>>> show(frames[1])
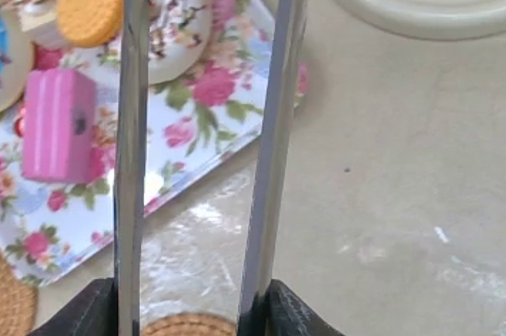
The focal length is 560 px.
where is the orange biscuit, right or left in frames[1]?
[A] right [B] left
[B] left

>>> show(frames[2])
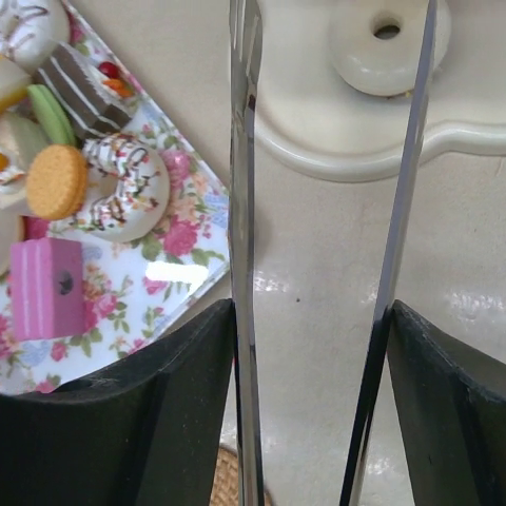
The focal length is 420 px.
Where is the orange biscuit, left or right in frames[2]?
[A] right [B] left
[B] left

